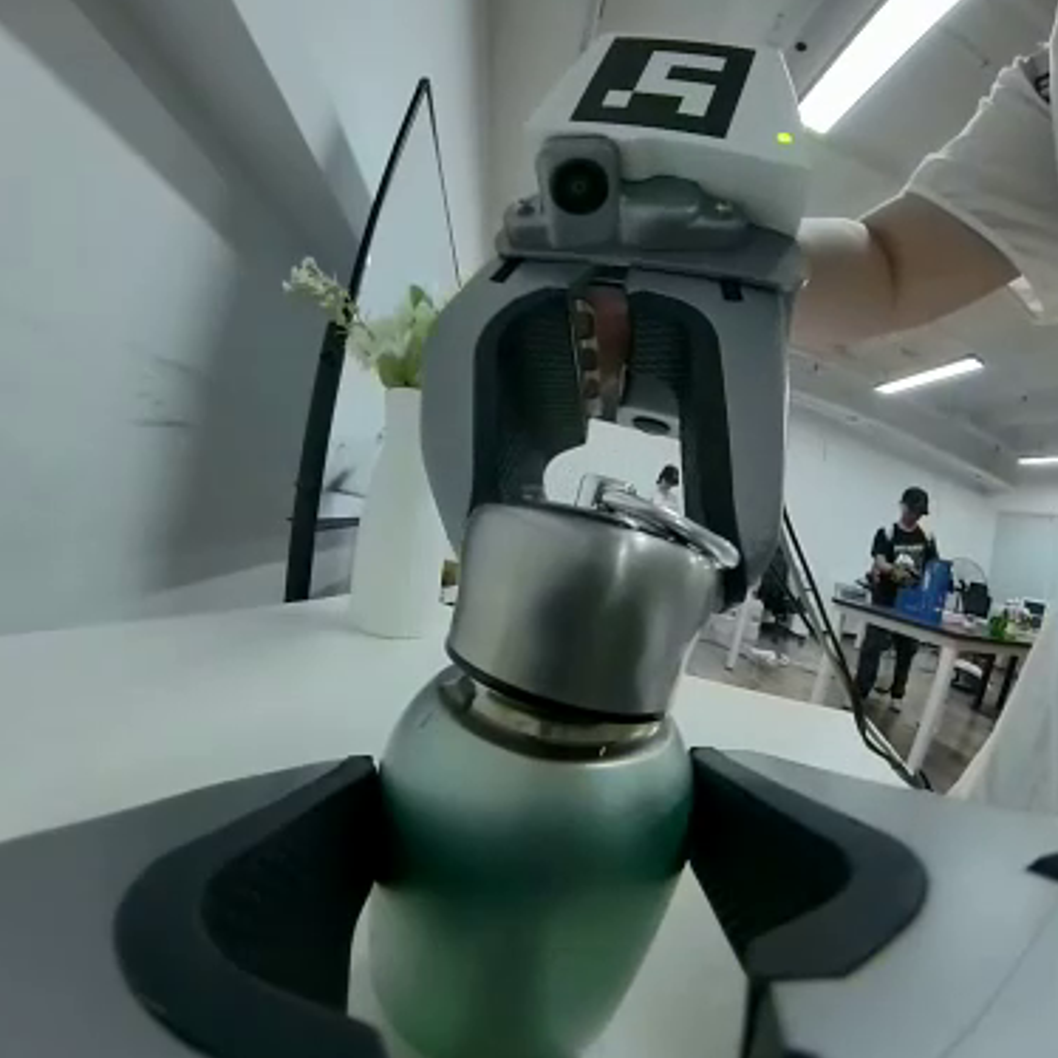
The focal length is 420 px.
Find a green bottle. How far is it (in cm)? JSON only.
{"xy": [524, 906], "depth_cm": 7.5}
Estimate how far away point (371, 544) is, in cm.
40.9
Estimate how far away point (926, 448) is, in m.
4.452
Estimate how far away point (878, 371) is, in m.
4.172
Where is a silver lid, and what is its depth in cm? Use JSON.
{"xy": [581, 598], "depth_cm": 7.8}
